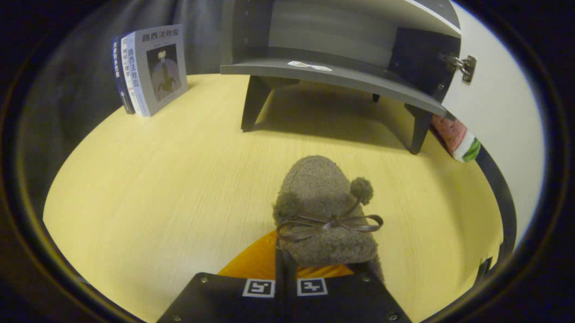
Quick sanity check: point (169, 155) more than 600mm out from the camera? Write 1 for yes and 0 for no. 0
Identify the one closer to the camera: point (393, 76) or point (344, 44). point (393, 76)
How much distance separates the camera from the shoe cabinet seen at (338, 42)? 378mm
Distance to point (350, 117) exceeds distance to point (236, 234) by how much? 219mm
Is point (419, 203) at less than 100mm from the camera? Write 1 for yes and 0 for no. 0
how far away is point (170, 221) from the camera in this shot 180mm
